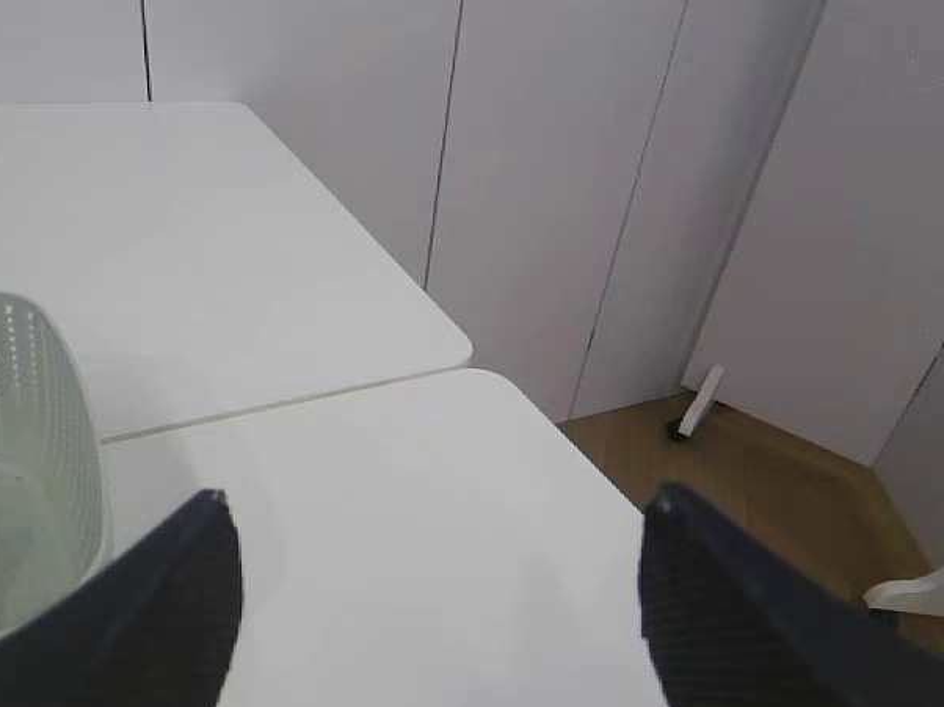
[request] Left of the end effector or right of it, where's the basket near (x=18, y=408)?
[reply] Left!
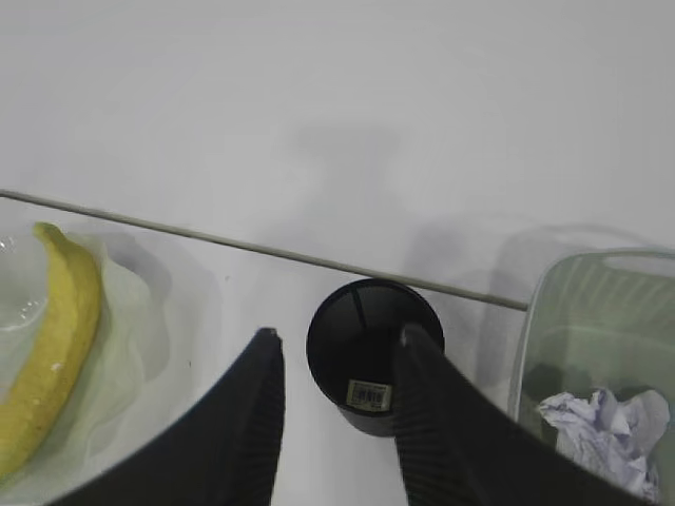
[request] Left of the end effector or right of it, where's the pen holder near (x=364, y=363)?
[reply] Right!
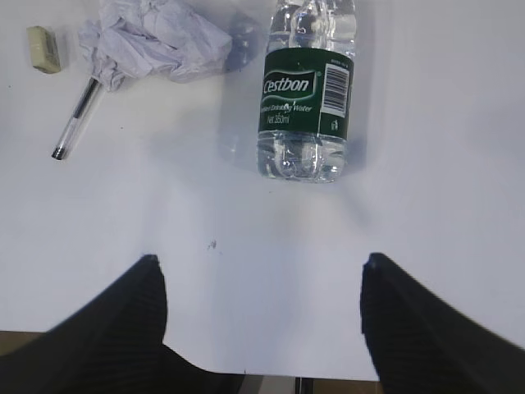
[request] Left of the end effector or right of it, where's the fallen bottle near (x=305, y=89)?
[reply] Right!
